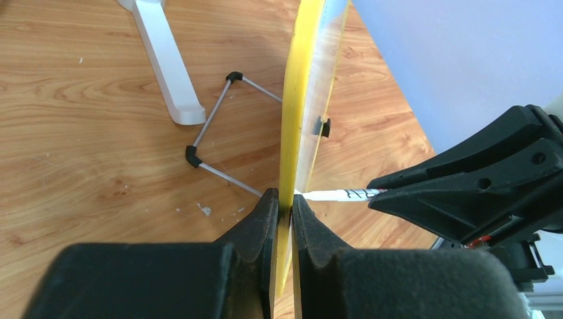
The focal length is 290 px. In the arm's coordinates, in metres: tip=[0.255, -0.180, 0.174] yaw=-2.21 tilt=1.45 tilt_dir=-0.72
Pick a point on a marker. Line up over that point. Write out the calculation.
Marker: pixel (338, 195)
Going straight down, the gripper lands at: (184, 257)
Offset right in the picture ≈ 0.079 m
Offset up in the picture ≈ 0.039 m
Picture right, in the arm's axes = (cos(yaw), sin(yaw)) = (cos(-2.21), sin(-2.21)) = (-0.597, -0.803)
Picture up, in the arm's axes = (-sin(yaw), cos(yaw)) = (0.803, -0.597)
Move = offset right * picture right + offset up * picture up = 0.079 * (-0.597, -0.803) + 0.039 * (0.803, -0.597) = (-0.016, -0.087) m
Goal = tip + move = (0.255, -0.180) + (-0.016, -0.087) = (0.239, -0.267) m
Length of the move = sqrt((-0.016)^2 + (-0.087)^2) = 0.088 m
Lined up before the move (within 0.02 m)? 0.088 >= 0.02, so no
